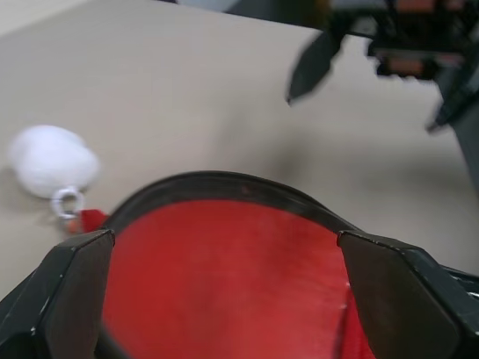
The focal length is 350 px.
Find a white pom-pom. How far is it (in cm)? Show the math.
Position in the image: (50, 157)
Edge pixels: (17, 176), (84, 144)
Span in the image = √((84 - 17)² + (176 - 144)²) = 74 px
Real span ≈ 5.4 cm
Depth = focal length × real span / span in the image = 350 × 5.4 / 74 = 25.5 cm
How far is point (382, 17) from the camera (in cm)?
19.9
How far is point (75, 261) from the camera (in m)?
0.073
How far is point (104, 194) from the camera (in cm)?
27.7
